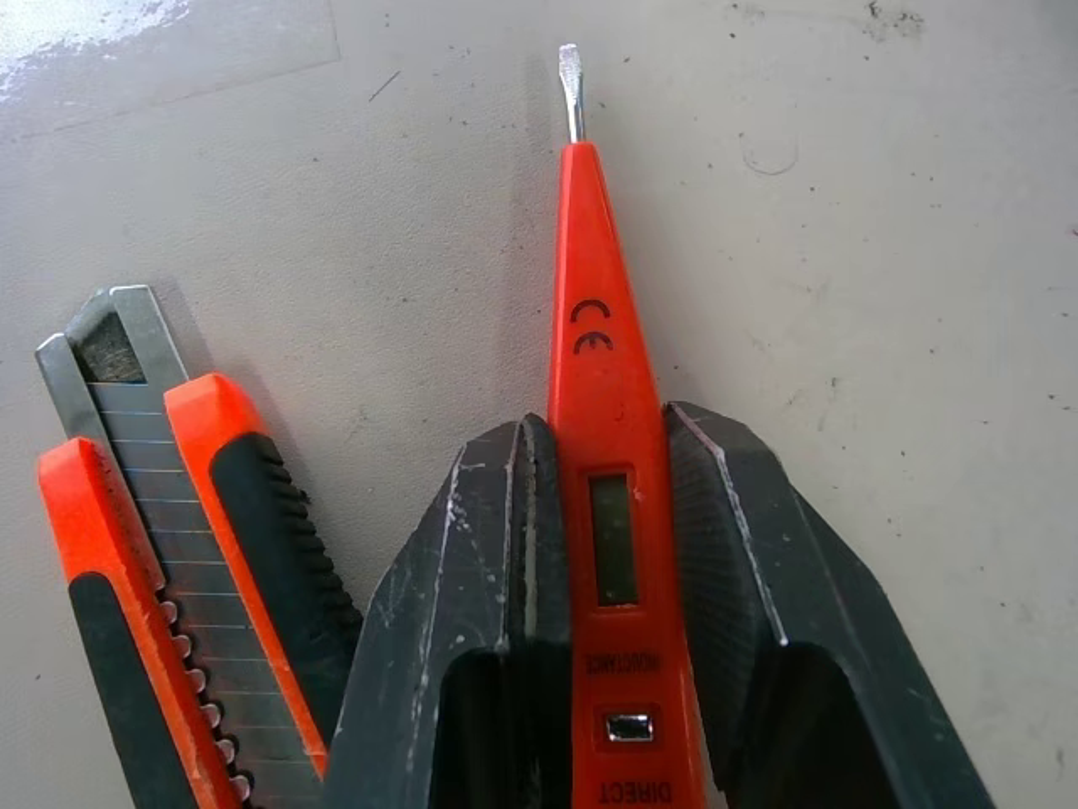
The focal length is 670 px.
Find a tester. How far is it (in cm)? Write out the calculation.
Pixel: (590, 388)
Edge pixels: (553, 432), (664, 425)
Size in pixels = √((664 − 553)² + (432 − 425)²) = 111 px
Physical size ≈ 1.5 cm
Distance from the camera = focal length × physical size / size in pixels = 670 × 1.5 / 111 = 9.1 cm
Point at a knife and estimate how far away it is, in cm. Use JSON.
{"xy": [169, 573], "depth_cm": 9.1}
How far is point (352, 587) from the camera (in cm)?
9.7
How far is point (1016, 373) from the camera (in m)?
0.10
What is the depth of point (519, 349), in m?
0.10
